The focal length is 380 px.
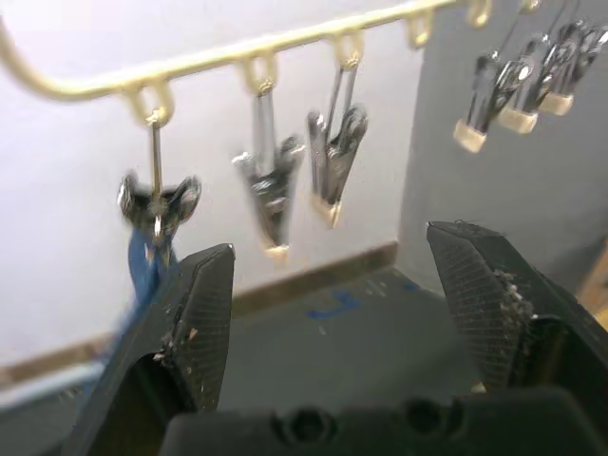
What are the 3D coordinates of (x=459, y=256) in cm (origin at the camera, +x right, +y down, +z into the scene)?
(3.6, 0.7, 8.7)

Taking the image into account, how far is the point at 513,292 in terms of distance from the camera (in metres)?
0.067

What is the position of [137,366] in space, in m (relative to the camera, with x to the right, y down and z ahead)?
(-0.029, 0.024, 0.062)

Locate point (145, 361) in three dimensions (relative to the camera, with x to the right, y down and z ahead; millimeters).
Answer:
(-28, 23, 63)

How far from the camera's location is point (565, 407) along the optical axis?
5.3cm

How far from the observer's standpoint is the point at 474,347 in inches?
3.19

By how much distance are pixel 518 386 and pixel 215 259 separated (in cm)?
6.8

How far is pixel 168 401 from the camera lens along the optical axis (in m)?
0.066

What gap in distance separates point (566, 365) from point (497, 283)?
17 mm

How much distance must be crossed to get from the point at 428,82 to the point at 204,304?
883 millimetres

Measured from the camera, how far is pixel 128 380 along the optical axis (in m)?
0.061

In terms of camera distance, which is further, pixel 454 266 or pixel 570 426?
pixel 454 266

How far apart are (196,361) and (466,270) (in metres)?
0.060

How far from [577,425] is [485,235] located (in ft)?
0.137

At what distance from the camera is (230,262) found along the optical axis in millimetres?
101

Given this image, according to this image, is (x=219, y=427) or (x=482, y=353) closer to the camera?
(x=219, y=427)

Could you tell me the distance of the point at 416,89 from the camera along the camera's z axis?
2.889 feet

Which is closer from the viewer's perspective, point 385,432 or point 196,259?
point 385,432

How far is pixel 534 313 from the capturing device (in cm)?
6.3

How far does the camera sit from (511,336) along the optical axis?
67 mm

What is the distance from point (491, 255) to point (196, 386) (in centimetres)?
6.4
